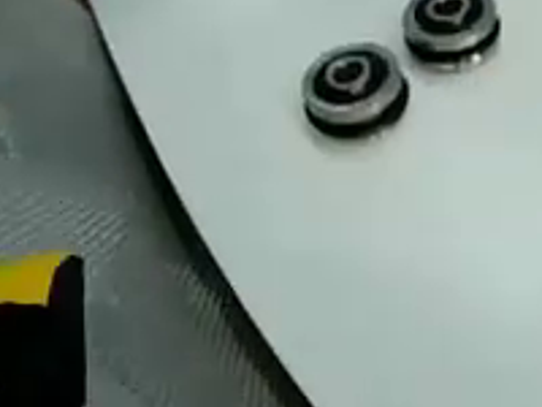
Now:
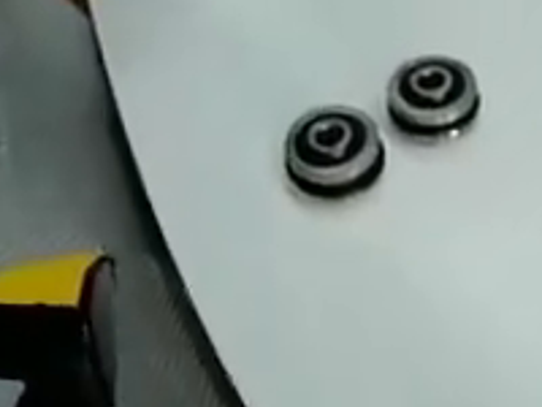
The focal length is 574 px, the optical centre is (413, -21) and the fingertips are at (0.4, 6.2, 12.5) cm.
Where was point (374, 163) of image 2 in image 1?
[397, 97]
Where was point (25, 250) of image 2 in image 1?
[39, 224]
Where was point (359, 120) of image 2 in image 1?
[377, 55]
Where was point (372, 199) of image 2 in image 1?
[397, 134]
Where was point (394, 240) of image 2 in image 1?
[421, 175]
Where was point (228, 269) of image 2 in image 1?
[253, 222]
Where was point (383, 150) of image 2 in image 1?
[405, 83]
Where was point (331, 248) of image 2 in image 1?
[357, 188]
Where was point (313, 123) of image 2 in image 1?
[330, 63]
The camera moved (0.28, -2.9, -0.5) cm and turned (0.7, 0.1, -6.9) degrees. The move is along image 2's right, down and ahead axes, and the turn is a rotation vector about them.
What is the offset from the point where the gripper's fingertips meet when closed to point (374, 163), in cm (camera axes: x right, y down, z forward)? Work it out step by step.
In image 1: (397, 97)
Lens distortion: too large to triangulate
Depth by eye ≈ 23.2 cm
Right of the camera ≈ -1.7 cm
Down from the camera ≈ 7.7 cm
Offset = (right, down, depth) - fingertips = (-1.7, 7.7, 23.2) - (0.4, 6.2, 12.5) = (-2.1, 1.5, 10.7) cm
If I closed now, would that point be between the fingertips? no
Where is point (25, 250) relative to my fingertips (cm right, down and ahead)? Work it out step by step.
In image 1: (39, 224)
Lens distortion: too large to triangulate
Depth by eye ≈ 17.0 cm
Right of the camera ≈ -15.3 cm
Down from the camera ≈ 10.7 cm
Offset = (right, down, depth) - fingertips = (-15.3, 10.7, 17.0) - (0.4, 6.2, 12.5) = (-15.7, 4.5, 4.5) cm
If I closed now, would that point be between the fingertips? no
